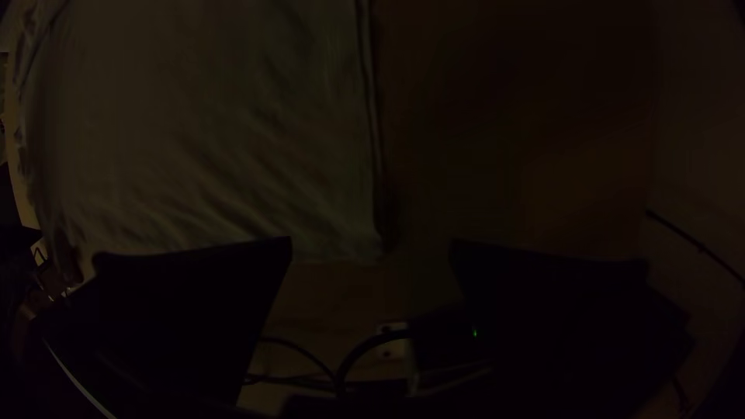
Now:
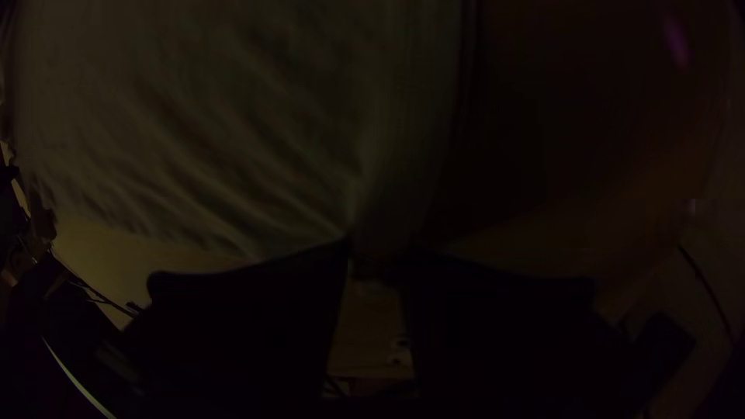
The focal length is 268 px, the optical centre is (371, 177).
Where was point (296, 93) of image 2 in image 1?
[291, 140]
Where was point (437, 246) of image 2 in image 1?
[387, 228]
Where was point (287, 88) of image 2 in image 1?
[286, 138]
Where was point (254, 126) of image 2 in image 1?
[268, 161]
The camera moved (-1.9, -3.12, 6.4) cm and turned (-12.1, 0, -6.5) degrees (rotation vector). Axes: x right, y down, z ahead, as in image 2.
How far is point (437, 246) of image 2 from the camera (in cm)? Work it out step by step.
Same point in image 1: (387, 228)
Lens distortion: small
Corrected for the turn = (387, 228) rotated by (12.1, 0, 6.5) degrees = (384, 172)
Shift in y = 172 - 246 = -74 px
Pixels from centre = 172 - 177 = -5 px
Depth = (focal length * move down - pixels from centre * move ahead) / shift = (268 * (-3.12) - (-5) * 6.4) / (-74) = (-836.16 - (-32)) / (-74) = -804.16 / (-74) = 10.9 cm
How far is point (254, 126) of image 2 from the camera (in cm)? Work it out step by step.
Same point in image 1: (268, 161)
Lens distortion: too large to triangulate
Estimated depth ≈ 8.6 cm
